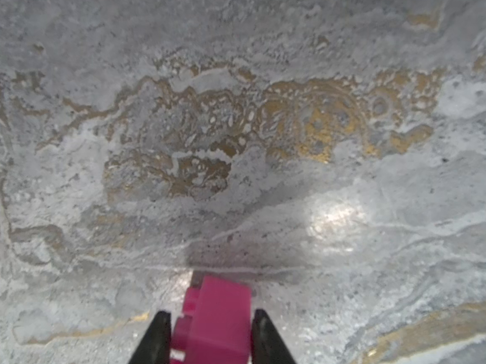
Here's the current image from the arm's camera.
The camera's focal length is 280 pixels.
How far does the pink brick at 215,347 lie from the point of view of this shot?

8.0 cm or so.

